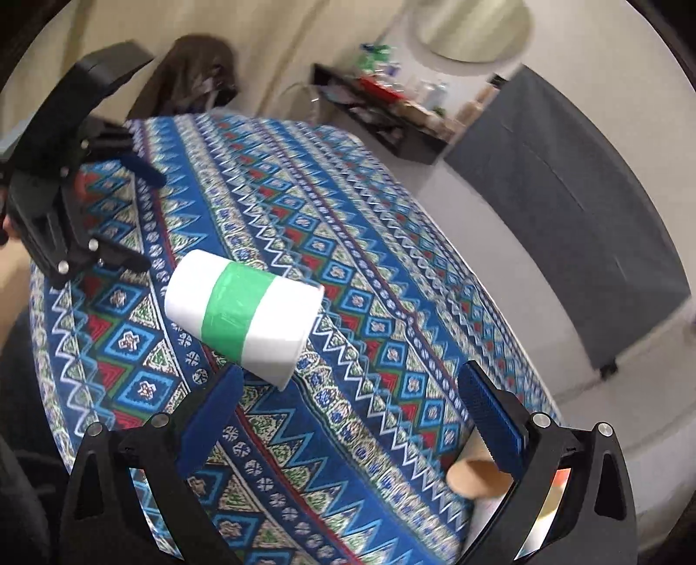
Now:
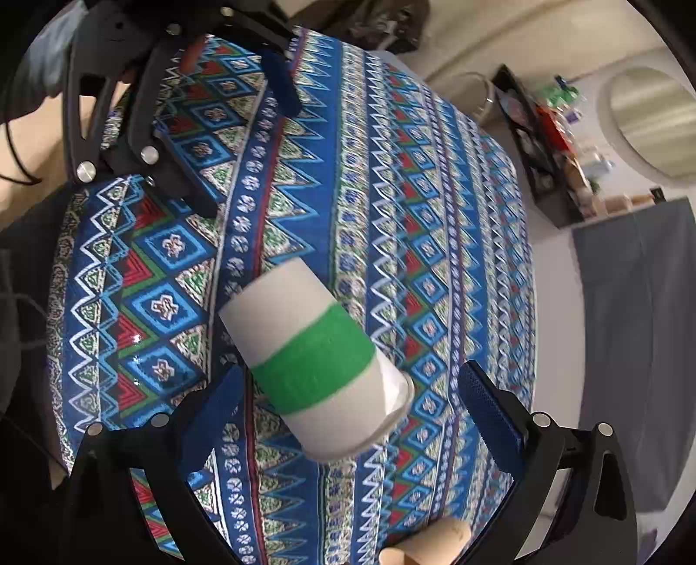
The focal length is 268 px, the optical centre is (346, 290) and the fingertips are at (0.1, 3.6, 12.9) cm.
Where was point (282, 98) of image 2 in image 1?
[147, 176]
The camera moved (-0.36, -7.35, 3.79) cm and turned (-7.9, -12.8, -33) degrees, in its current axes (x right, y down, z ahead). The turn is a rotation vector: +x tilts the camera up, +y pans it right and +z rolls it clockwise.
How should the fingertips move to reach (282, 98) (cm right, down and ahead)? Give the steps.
Match in image 1: (147, 176)
Lens distortion: too large to triangulate
Estimated depth ≈ 14.7 cm
Right of the camera ≈ -4.4 cm
Down from the camera ≈ -13.4 cm
Offset = (right, down, depth) - fingertips = (-4.4, -13.4, 14.7) - (0.1, 3.6, 12.9) = (-4.5, -17.0, 1.8) cm
Between the fingers? no
